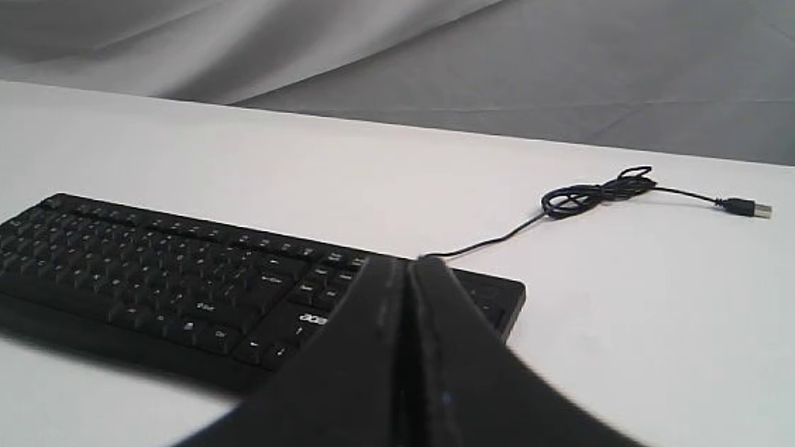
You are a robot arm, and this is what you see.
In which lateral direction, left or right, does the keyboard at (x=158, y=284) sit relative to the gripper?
left
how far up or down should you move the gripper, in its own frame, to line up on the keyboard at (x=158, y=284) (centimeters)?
18.2 cm down
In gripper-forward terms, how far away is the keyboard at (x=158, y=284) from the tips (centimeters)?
31.9 cm
